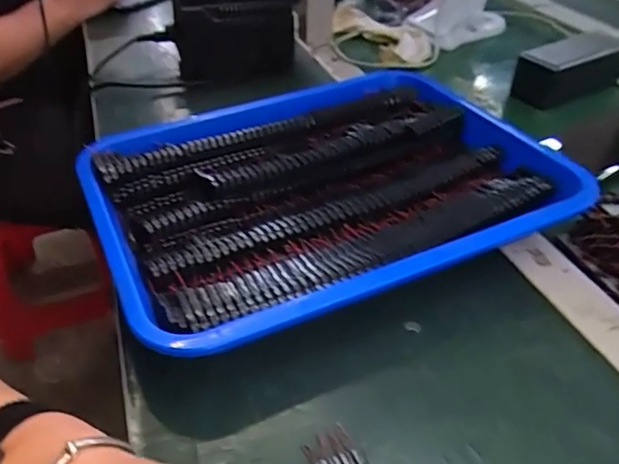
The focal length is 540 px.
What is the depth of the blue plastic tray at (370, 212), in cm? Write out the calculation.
Edges: (129, 329), (586, 169)
Physical size ≈ 40.4 cm
Size in pixels = √((586 − 129)² + (329 − 169)²) = 484 px
Depth = focal length × physical size / size in pixels = 540 × 40.4 / 484 = 45.1 cm
